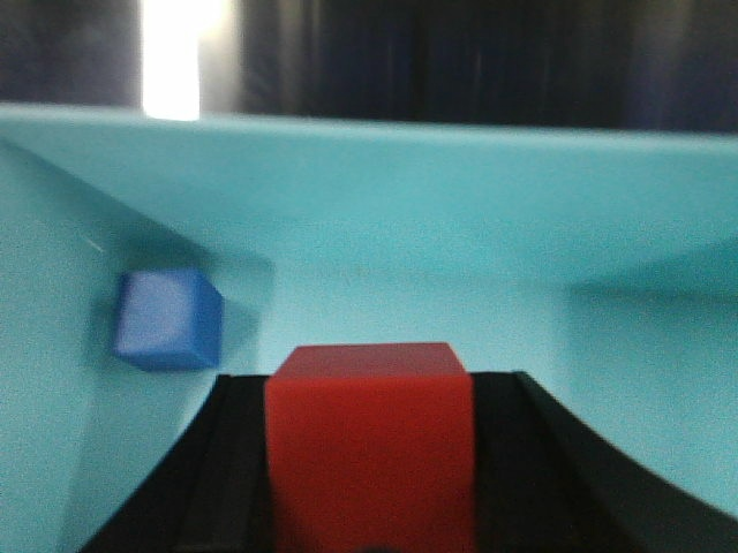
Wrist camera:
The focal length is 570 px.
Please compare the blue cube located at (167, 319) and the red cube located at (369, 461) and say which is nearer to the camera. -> red cube
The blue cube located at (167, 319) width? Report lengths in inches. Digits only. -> 1.7
